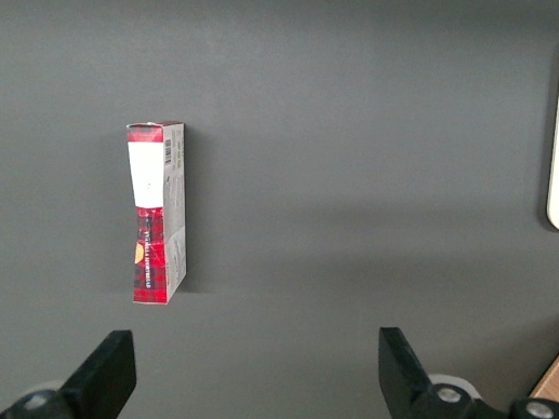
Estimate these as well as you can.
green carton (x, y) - Not in the image
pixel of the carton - (x=158, y=215)
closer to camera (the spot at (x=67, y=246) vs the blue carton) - No blue carton visible
